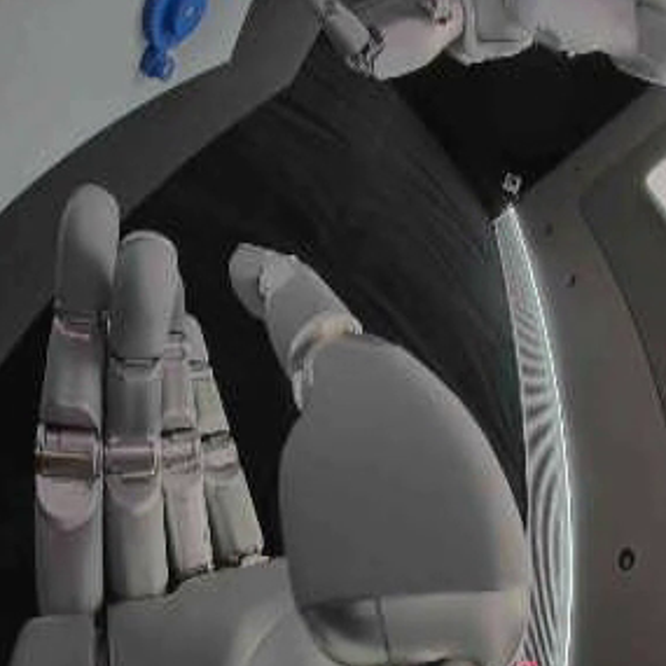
### From this vantage point, how far off is the spot at column 363, row 265? Give it in m.
1.21 meters

### Find the real distance, not the image one, between the spot at column 377, row 281 and the spot at column 403, row 300. Give it in m.
0.13 meters

### Depth of the spot at column 344, row 241 from the viewer? Give it in m.
1.20 meters

### Is it the spot at column 470, row 351 or the spot at column 428, row 347 that's closer to the camera?
The spot at column 428, row 347

### Give the depth of the spot at column 403, row 300 relative to the camera. Give it in m.
1.26 meters

